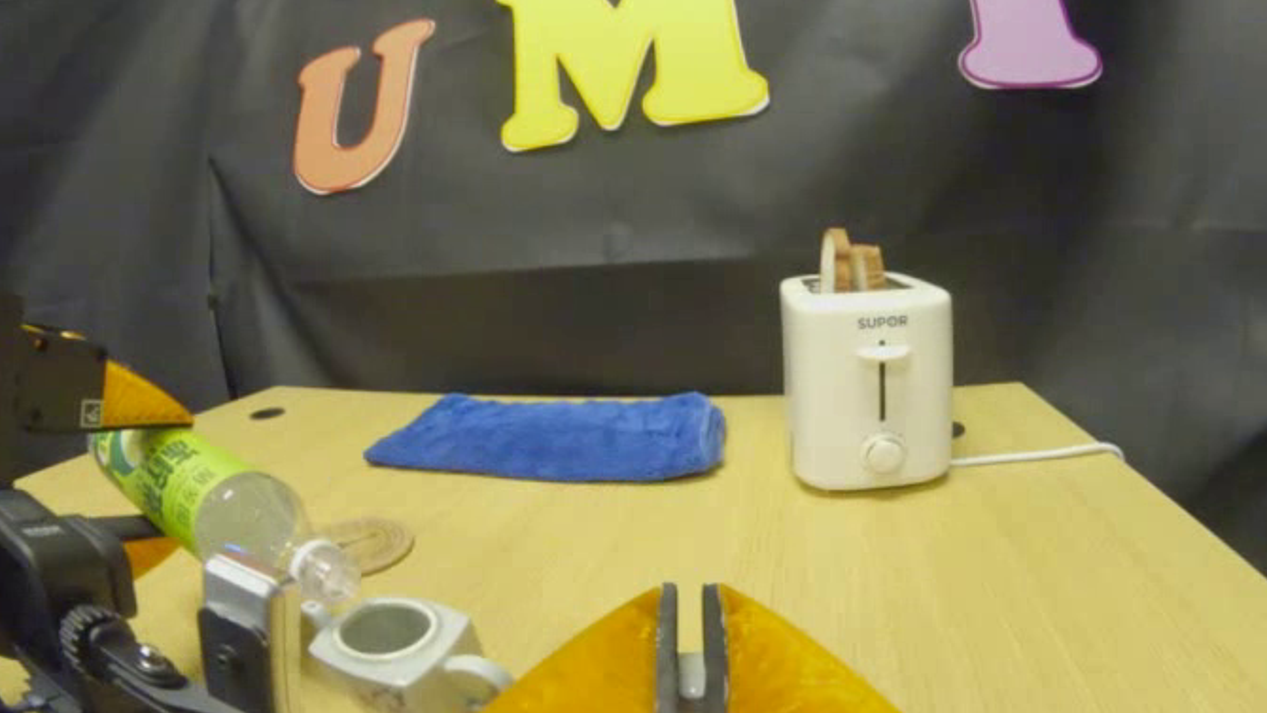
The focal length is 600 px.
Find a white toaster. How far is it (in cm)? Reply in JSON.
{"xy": [867, 379], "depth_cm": 41.2}
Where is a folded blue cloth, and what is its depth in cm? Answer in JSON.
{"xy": [549, 435], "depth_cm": 55.8}
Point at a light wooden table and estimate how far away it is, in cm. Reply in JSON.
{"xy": [997, 613], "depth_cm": 25.2}
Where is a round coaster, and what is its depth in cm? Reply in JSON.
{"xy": [369, 545], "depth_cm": 35.7}
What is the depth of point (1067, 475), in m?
0.398
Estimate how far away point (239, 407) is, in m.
0.744
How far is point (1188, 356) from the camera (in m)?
0.497
